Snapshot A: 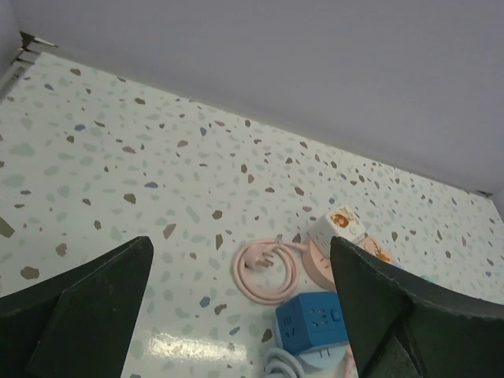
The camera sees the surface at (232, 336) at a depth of 0.393 meters.
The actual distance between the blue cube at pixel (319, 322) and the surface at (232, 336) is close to 0.119 meters.
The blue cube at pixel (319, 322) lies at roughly 0.345 meters from the camera.
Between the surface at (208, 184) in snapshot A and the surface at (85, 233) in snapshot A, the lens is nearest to the surface at (85, 233) in snapshot A.
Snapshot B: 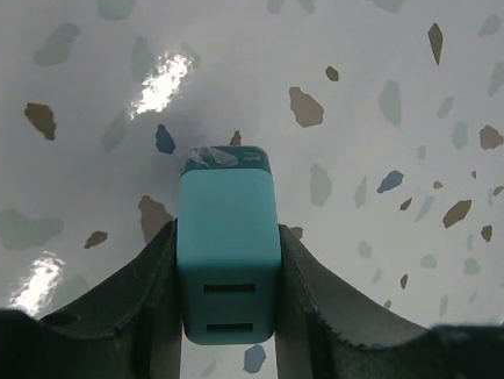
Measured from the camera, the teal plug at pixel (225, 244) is 0.121 meters away.
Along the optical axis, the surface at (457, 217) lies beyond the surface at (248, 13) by 0.089 meters.
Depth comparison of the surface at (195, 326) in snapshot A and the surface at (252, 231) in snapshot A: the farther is the surface at (252, 231) in snapshot A.
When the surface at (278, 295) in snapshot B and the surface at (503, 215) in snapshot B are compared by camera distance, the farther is the surface at (503, 215) in snapshot B.
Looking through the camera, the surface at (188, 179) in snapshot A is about 0.499 meters away.
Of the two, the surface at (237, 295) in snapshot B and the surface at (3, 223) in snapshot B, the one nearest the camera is the surface at (237, 295) in snapshot B.
